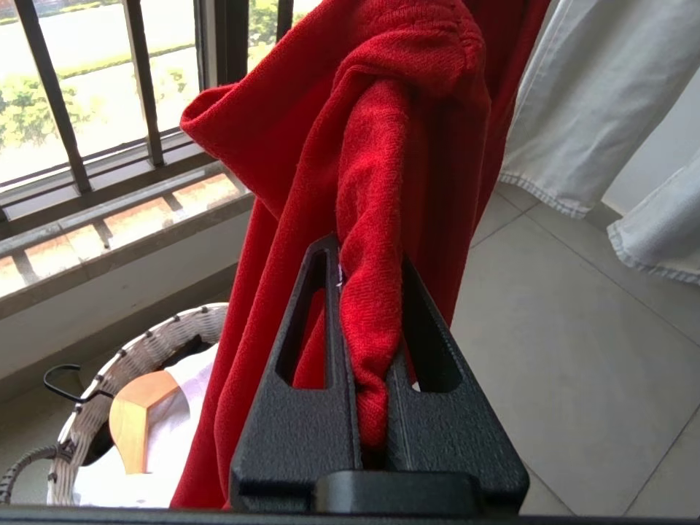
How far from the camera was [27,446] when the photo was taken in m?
0.778

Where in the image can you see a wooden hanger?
(136, 419)

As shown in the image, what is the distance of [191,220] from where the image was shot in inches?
31.93

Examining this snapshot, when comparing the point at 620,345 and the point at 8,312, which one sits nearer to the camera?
the point at 8,312

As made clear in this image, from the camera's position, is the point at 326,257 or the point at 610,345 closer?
the point at 326,257

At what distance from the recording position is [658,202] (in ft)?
2.153

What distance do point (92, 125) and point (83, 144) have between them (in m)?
0.037

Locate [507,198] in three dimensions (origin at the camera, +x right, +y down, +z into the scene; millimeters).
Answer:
(456, -187, 1433)

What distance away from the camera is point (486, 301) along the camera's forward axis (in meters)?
1.174

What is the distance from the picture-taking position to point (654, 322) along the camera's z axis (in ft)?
4.034

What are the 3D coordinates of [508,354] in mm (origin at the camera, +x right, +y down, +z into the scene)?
(352, 207, 1089)

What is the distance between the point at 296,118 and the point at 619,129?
659mm

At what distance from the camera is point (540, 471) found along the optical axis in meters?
0.939

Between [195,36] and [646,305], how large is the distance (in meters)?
1.222

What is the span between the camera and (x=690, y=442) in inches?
40.85

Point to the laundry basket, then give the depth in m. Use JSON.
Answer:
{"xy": [151, 350], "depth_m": 0.604}

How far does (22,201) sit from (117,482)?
18.32 inches

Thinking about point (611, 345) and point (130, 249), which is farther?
point (611, 345)

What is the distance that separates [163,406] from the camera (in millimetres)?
549
